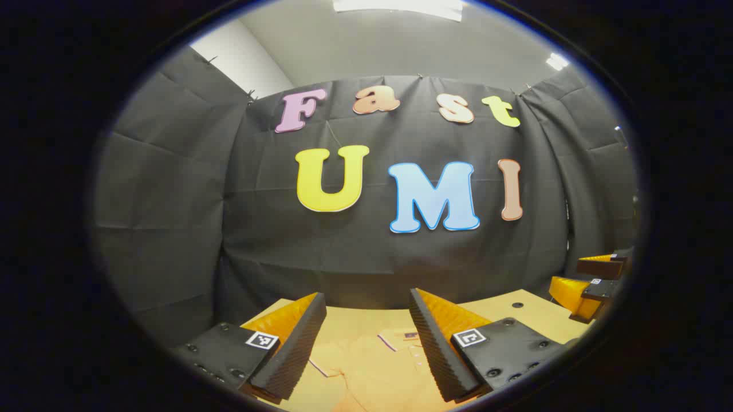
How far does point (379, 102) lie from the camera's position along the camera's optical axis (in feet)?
3.16

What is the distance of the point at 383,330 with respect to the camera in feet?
1.62

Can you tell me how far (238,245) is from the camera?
2.686 ft

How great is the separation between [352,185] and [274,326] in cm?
77.6

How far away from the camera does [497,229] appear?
2.242 ft

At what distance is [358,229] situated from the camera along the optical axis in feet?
2.52

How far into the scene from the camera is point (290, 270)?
75.7 centimetres

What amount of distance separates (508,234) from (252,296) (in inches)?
54.20

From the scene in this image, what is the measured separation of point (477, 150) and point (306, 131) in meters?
0.95

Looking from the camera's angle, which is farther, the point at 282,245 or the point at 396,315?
the point at 282,245

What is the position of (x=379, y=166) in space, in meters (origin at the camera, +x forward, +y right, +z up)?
(0.826, 0.063, 0.233)

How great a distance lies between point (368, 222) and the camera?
77.0cm

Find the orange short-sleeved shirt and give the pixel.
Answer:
[373,367]

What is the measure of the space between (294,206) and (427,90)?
1171 mm

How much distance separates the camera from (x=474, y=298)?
25.69 inches

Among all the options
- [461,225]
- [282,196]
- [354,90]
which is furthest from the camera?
[354,90]

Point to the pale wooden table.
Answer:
(532, 312)

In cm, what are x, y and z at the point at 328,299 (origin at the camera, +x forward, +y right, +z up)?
(71.3, -16.6, -44.9)

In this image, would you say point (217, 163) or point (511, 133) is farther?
point (217, 163)
